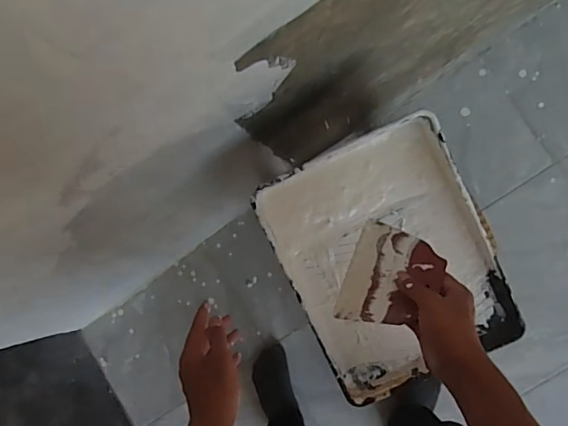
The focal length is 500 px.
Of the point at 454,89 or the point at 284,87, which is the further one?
the point at 454,89

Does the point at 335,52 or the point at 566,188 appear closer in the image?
the point at 335,52

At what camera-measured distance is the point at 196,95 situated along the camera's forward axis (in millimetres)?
550

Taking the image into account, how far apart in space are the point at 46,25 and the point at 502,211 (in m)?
1.05

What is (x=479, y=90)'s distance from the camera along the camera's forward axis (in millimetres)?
1161

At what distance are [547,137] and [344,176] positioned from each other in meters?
0.64

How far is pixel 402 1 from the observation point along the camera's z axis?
649 mm

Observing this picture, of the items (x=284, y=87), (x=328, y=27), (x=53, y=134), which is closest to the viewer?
(x=53, y=134)

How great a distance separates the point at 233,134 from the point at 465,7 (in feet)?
1.40

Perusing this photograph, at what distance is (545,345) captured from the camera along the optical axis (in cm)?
110.1

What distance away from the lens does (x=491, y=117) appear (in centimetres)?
115.8

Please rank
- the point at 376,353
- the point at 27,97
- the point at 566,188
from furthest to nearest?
1. the point at 566,188
2. the point at 376,353
3. the point at 27,97

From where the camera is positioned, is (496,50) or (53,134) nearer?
(53,134)

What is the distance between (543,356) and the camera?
109.9cm

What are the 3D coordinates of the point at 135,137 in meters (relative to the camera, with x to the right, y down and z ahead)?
(-0.161, -0.081, 0.552)

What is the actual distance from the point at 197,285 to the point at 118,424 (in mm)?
446

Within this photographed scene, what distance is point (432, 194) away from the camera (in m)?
0.72

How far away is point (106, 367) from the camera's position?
1.26 meters

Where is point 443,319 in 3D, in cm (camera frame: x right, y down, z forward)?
(15.9, 10.6, 49.2)

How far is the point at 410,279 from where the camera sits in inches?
21.30

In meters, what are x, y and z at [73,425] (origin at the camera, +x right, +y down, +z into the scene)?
(-0.558, 0.564, 1.322)

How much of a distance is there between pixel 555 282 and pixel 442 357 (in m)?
0.78

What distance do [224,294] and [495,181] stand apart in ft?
2.29
